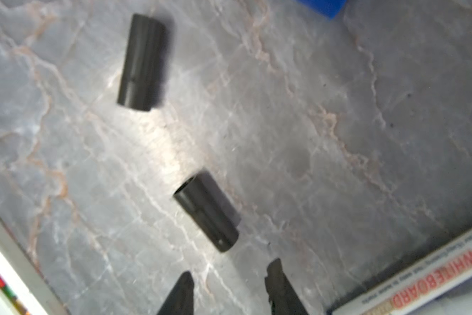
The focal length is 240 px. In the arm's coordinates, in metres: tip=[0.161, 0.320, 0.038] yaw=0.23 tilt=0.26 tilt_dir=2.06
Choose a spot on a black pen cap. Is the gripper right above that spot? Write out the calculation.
Black pen cap: pixel (207, 210)
Spot straight below the gripper: (231, 253)
Gap right in the picture ~ -0.011 m
Gap up in the picture ~ 0.021 m
Picture right, in the arm's axes = (cos(yaw), sin(yaw)) = (cos(0.23), sin(0.23)) = (0.974, 0.228)
Picture up, in the arm's axes = (-sin(yaw), cos(yaw)) = (-0.228, 0.974)
Move = gap right * picture right + gap up * picture up = -0.011 * (0.974, 0.228) + 0.021 * (-0.228, 0.974) = (-0.016, 0.018) m
New position = tip + move = (0.161, 0.320) + (-0.016, 0.018) = (0.145, 0.338) m
Length of the move = sqrt((-0.016)**2 + 0.018**2) = 0.024 m
Lined up (within 0.02 m)? 0.024 >= 0.02, so no
